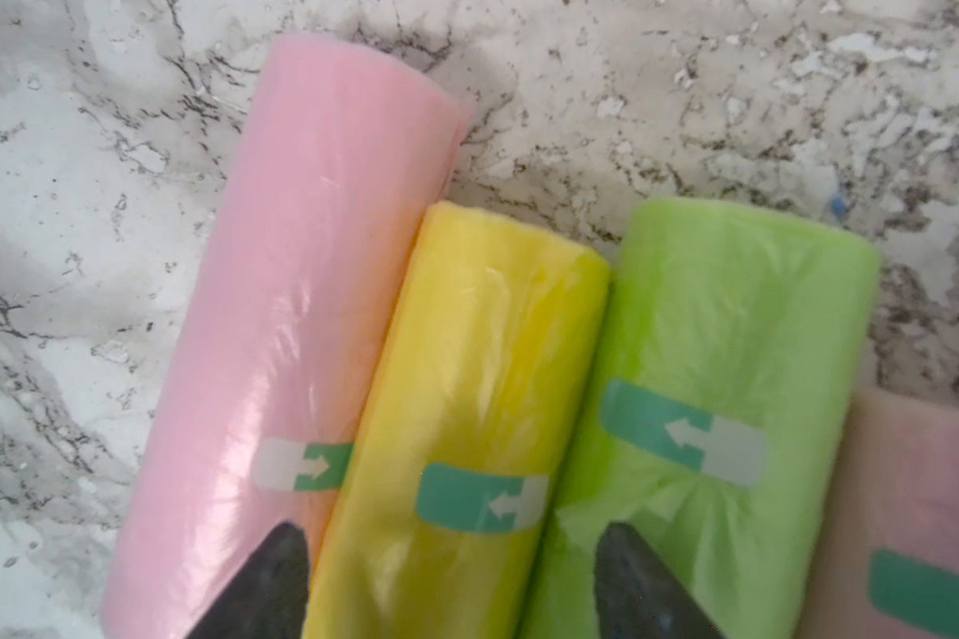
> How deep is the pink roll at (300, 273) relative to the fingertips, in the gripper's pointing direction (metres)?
0.039
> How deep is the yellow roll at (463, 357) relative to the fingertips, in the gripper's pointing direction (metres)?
0.020
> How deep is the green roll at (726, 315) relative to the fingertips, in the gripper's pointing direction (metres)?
0.020
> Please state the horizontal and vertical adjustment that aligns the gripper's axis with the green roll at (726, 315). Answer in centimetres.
5.2 to the right and 3.5 up
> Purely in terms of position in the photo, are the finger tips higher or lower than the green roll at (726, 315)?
lower
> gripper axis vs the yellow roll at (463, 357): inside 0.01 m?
no
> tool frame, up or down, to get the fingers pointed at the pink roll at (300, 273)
up
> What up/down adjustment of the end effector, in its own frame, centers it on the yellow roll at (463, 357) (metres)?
0.026 up
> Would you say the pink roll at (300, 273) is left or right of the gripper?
left
